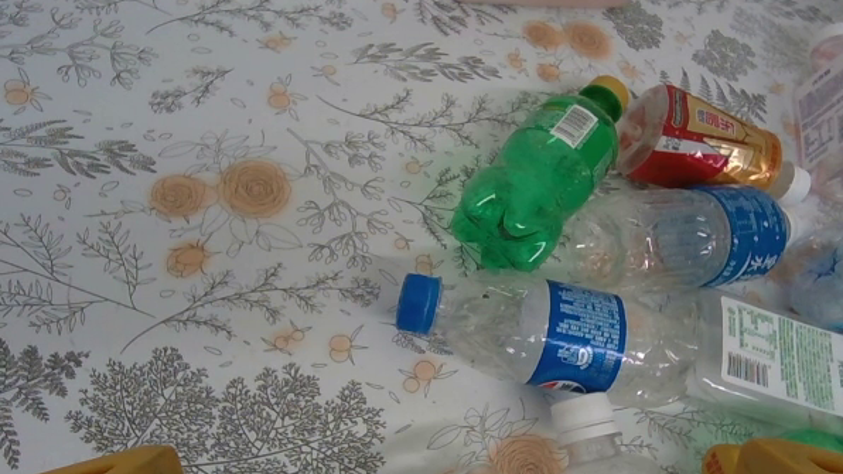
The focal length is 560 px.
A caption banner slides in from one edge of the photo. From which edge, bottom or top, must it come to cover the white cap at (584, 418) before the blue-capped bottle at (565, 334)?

Bottom

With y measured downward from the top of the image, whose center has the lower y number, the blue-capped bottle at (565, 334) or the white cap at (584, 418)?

The blue-capped bottle

